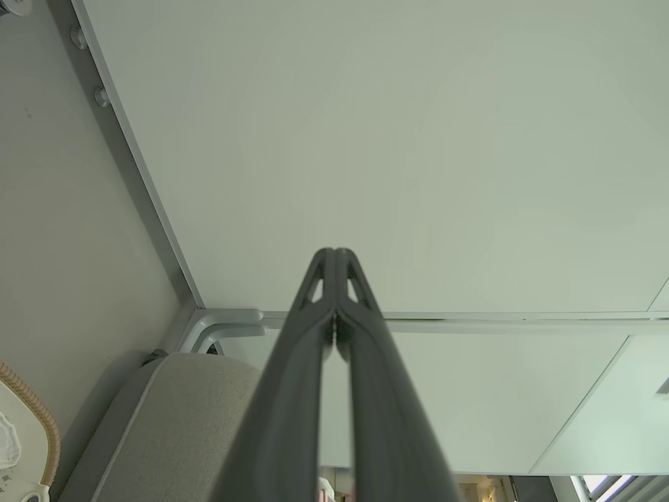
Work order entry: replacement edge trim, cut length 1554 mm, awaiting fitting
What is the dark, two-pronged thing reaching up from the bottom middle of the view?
The robot's gripper fingers
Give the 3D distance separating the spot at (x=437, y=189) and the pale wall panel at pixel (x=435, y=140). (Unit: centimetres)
10 centimetres
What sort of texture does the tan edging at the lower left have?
Ridged, like twisted rope
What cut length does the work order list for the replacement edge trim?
The work order lists a cut length of 1554 mm.
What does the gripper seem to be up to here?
No clear task is visible; the gripper is just pointed toward some pale panels with its fingers together.
